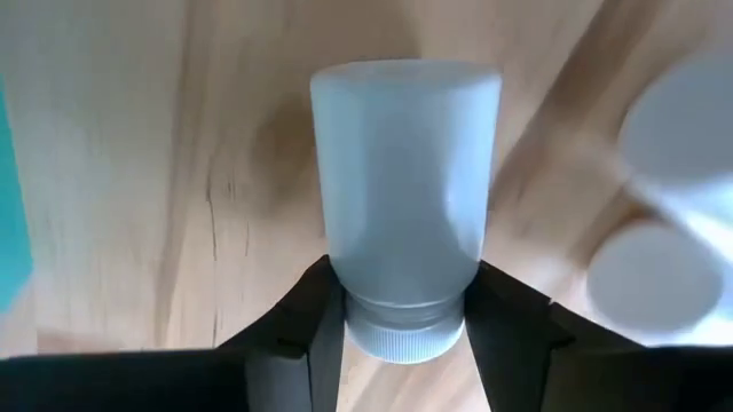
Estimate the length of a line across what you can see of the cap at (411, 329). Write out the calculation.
Physical size ≈ 2.8 cm
Edges: (349, 328), (462, 330)
Apparent size = sqrt((462 - 349)^2 + (330 - 328)^2) = 113 px
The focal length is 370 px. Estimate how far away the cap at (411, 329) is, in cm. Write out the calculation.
Distance = focal length * physical size / apparent size = 370 * 2.8 / 113 = 9.2 cm
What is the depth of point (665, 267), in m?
0.110
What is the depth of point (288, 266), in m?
0.129
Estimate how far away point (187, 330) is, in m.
0.142
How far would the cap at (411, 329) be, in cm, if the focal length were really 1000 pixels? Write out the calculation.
Distance = focal length * physical size / apparent size = 1000 * 2.8 / 113 = 24.8 cm
